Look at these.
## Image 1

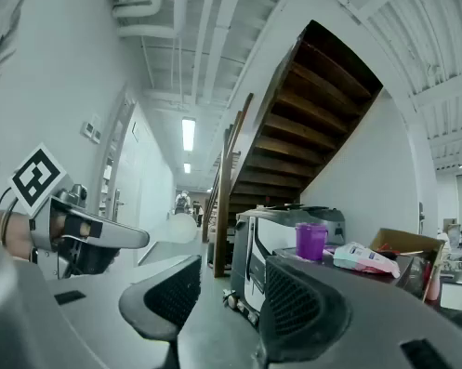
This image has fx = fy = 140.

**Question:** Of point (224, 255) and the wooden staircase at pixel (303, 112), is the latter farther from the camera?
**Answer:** No

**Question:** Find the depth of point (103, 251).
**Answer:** It's 0.13 m away.

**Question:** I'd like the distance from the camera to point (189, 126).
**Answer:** Close to 2.08 m.

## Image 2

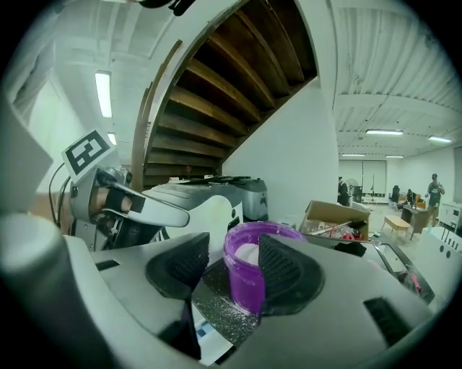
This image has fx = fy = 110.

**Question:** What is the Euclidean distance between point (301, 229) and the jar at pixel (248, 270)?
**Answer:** ~0.74 m

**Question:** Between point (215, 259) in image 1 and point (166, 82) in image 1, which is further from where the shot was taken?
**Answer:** Point (215, 259) in image 1, it's more distant.

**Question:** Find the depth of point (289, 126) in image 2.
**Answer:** I'd estimate 1.23 m.

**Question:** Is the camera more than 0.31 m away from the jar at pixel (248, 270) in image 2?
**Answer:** No

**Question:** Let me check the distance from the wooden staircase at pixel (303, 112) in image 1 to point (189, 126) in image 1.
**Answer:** About 1.60 m apart.

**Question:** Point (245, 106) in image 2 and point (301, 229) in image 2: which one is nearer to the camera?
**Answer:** Point (301, 229) in image 2, I think.

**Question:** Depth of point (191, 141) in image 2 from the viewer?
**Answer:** Around 1.37 m.

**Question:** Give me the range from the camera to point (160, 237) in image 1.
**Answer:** That's 0.19 m.

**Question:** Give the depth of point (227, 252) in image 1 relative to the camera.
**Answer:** About 2.14 m.

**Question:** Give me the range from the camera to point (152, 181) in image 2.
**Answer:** I'd estimate 1.44 m.

